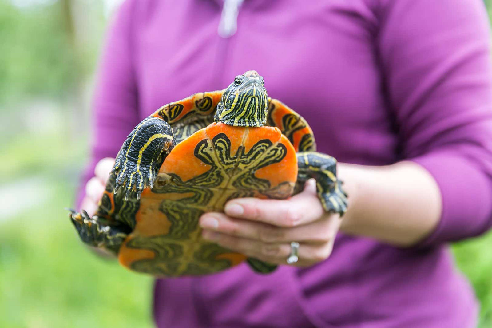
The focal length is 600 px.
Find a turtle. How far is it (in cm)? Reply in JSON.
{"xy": [204, 178], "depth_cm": 58.7}
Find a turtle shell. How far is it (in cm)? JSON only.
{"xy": [200, 194], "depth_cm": 61.5}
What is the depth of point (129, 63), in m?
0.847
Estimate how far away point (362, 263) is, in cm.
76.8
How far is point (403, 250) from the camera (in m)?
0.774
